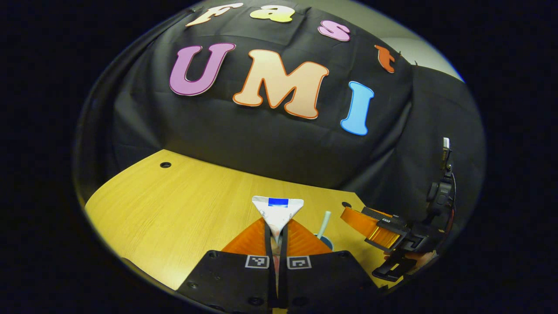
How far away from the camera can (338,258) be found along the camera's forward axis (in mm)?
60

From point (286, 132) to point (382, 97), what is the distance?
552 millimetres

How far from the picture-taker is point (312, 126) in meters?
0.553

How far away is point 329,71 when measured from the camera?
1.505 ft

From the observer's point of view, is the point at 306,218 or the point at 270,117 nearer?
the point at 306,218

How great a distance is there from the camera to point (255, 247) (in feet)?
0.266

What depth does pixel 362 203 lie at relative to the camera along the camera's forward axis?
570 millimetres

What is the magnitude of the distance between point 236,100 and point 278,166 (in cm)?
36.7

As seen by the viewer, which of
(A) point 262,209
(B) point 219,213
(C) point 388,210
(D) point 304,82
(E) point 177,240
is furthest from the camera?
(C) point 388,210

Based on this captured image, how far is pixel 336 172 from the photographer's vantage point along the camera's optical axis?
0.651 m

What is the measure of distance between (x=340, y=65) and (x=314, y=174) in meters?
0.613

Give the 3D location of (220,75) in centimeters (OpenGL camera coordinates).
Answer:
(-23.7, 39.8, -42.8)

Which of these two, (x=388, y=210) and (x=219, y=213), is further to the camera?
(x=388, y=210)

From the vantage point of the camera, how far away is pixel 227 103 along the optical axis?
489mm

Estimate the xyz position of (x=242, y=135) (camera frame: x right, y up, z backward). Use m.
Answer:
(-0.153, 0.123, -0.553)

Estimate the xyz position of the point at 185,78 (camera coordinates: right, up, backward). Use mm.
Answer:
(-402, 406, -392)

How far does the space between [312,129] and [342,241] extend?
48.9 centimetres

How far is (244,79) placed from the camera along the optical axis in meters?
0.452

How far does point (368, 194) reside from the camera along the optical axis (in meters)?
0.706

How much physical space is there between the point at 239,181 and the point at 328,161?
1.348 feet

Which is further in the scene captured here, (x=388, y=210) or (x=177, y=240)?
(x=388, y=210)

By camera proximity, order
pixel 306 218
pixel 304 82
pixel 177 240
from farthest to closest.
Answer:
1. pixel 304 82
2. pixel 306 218
3. pixel 177 240

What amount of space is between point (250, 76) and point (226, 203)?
1.764 feet
